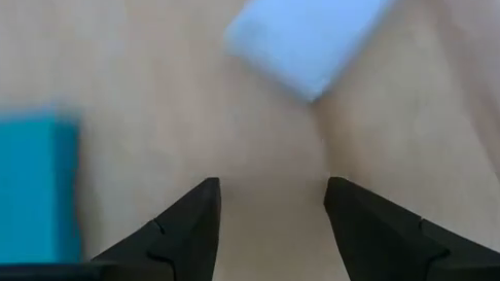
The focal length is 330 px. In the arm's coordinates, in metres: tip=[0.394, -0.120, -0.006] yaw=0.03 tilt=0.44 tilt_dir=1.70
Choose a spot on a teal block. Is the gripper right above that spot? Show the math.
Teal block: pixel (16, 146)
Where the gripper would land: (273, 188)
Gap right in the picture ≈ -0.080 m
Gap up in the picture ≈ 0.014 m
Picture right, in the arm's axes = (cos(yaw), sin(yaw)) = (cos(0.03), sin(0.03)) = (1.000, 0.030)
Picture up, in the arm's axes = (-sin(yaw), cos(yaw)) = (-0.030, 1.000)
Move = gap right × picture right + gap up × picture up = -0.080 × (1.000, 0.030) + 0.014 × (-0.030, 1.000) = (-0.080, 0.012) m
Goal = tip + move = (0.394, -0.120) + (-0.080, 0.012) = (0.314, -0.108) m
Distance to move = √((-0.080)² + 0.012²) = 0.081 m
Lined up (within 0.02 m)? 0.081 ≥ 0.02, so no
